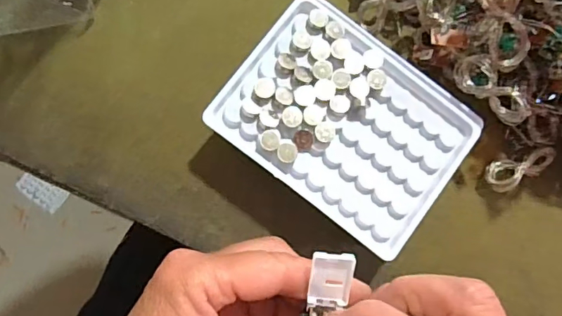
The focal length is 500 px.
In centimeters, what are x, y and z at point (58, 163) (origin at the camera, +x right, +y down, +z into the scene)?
(-13.2, 0.3, 30.0)

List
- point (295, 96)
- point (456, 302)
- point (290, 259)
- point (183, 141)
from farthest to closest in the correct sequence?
point (183, 141) > point (295, 96) > point (290, 259) > point (456, 302)

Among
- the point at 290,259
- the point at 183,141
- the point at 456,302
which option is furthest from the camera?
the point at 183,141

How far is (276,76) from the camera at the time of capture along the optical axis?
0.28 metres

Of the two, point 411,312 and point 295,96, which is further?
point 295,96

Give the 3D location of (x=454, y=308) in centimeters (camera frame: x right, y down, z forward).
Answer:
(6.9, 6.0, 19.8)

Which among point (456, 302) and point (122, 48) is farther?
point (122, 48)

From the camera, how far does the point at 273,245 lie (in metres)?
0.26

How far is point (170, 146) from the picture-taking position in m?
0.31

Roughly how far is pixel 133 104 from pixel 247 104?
0.08 m

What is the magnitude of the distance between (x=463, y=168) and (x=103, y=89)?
9.02 inches

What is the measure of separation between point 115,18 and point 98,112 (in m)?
0.06

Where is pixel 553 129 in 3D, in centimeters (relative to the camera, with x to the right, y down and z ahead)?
(16.8, -1.7, 30.3)

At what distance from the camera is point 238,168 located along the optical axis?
0.31 m

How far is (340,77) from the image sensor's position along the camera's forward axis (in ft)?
0.91

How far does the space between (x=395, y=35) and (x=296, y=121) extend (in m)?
0.10

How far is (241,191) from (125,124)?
81 millimetres

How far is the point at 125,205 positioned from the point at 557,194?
0.885ft

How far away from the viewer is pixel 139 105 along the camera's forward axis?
308 millimetres

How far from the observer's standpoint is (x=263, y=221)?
0.30m

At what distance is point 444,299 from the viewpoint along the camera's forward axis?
20.2 cm

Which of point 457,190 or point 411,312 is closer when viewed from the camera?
point 411,312

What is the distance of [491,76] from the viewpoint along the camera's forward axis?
27.2 cm
